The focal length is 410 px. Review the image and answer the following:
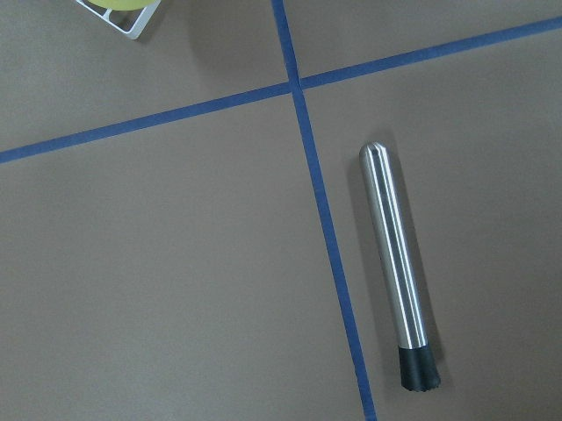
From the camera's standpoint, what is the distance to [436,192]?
351 mm

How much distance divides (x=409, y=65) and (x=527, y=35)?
0.101 m

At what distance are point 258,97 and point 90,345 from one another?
0.268m

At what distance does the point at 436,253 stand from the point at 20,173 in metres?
0.375

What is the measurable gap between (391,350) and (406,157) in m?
0.169

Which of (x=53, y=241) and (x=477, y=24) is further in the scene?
(x=53, y=241)

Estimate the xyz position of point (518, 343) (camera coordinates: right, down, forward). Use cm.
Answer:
(20.5, 11.3, 35.3)

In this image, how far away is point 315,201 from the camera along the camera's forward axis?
0.355m

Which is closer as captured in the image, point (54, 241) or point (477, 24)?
point (477, 24)

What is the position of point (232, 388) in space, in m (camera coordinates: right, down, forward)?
(-0.044, 0.157, 0.365)

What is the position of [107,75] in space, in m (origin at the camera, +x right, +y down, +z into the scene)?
(-0.153, -0.120, 0.358)

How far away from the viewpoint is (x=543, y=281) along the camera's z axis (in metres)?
0.350

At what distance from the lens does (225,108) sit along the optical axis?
0.355 metres

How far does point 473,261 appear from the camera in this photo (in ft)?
1.154

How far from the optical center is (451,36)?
34.5 cm

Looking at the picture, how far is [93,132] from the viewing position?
361 millimetres

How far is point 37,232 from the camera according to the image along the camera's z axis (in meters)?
0.367

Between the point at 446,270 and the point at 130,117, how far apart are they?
1.005ft

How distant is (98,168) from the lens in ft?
1.188

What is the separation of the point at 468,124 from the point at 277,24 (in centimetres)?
18.4
